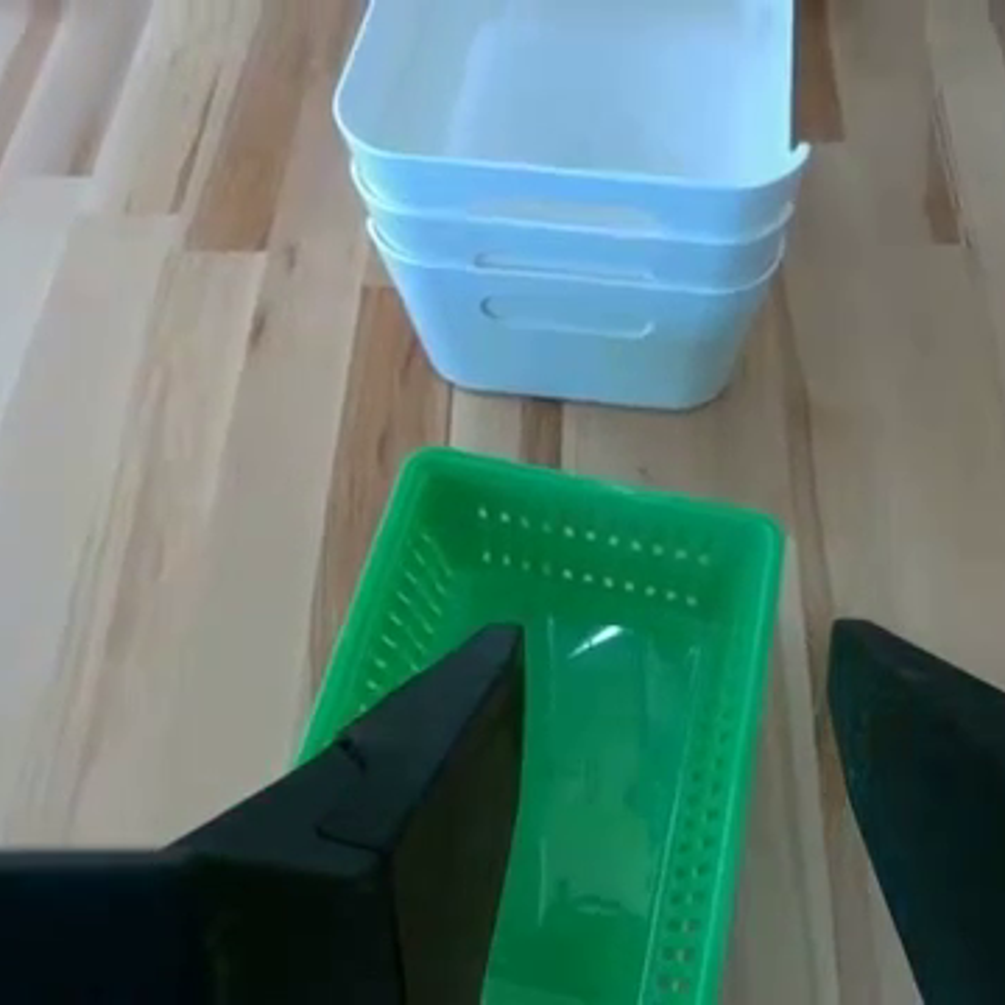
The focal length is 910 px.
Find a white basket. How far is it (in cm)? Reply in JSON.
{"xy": [540, 336], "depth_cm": 31.7}
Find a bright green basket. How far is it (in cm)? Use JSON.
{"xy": [635, 573], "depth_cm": 29.7}
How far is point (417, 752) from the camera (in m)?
0.071
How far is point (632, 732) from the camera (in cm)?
29.8
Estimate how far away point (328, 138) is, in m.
0.422
